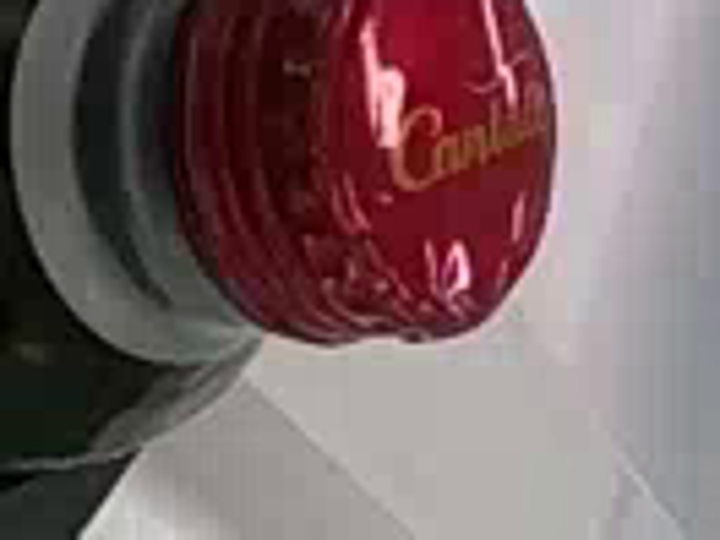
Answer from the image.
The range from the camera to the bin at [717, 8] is 19 inches.
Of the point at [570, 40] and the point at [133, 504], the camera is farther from the point at [570, 40].
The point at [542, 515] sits 12 inches from the camera.
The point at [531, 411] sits 10 inches from the camera.
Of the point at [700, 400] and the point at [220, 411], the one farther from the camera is the point at [700, 400].
